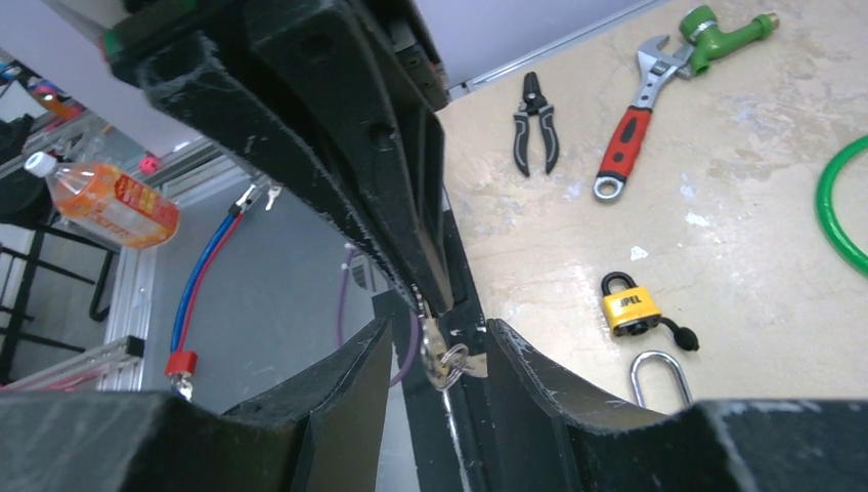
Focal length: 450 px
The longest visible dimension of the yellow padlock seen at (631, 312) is 68 millimetres.
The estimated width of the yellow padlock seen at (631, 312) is 45 millimetres.
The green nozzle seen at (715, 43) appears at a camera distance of 530 millimetres.
